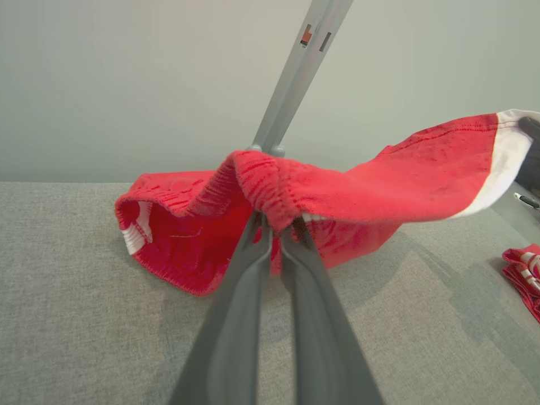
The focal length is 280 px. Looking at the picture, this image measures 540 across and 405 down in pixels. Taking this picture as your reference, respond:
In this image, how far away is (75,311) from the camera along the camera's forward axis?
161 millimetres

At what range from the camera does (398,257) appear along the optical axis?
1.051 feet

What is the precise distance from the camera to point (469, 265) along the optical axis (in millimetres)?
372

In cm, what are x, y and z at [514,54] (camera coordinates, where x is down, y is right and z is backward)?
(-38.6, 64.0, -68.1)

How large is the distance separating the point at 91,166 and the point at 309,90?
45.7cm

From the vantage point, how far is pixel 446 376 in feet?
0.761

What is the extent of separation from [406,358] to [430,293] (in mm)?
95

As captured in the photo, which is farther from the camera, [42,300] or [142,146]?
[142,146]

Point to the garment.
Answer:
(413,169)

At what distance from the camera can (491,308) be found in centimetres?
32.4

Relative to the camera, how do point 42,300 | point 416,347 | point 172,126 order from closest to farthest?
point 42,300 < point 416,347 < point 172,126

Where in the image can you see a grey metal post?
(296, 73)

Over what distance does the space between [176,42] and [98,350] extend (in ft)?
1.396

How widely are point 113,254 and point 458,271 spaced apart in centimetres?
38.8

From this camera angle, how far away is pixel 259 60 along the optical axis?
48.4cm

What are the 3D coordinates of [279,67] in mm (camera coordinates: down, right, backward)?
(-253, 19, -506)

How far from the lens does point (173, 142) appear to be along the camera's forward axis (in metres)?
0.549

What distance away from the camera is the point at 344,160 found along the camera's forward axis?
2.666 ft

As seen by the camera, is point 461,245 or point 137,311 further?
point 461,245
